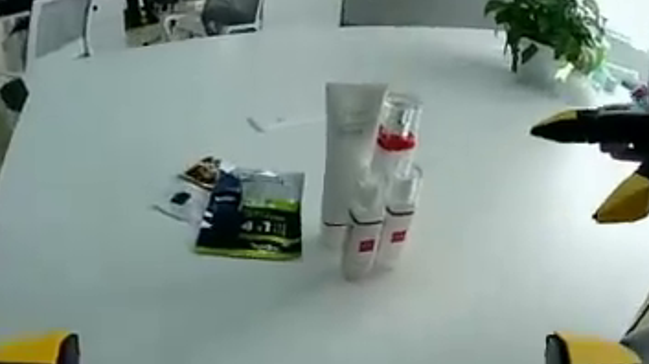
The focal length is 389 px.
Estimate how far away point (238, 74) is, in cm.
84.0
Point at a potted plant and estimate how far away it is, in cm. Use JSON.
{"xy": [550, 19], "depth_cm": 86.8}
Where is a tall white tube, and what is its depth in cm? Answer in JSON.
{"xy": [351, 149], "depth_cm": 35.9}
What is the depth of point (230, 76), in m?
0.83
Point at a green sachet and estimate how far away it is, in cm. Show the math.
Position in the image: (254, 216)
Edge pixels: (203, 209), (300, 218)
Size in the image = √((300 - 203)² + (218 - 209)²) = 97 px
Actual size ≈ 11.9 cm
Depth = focal length · actual size / size in the image = 389 · 11.9 / 97 = 47.7 cm
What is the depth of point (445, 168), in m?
0.58
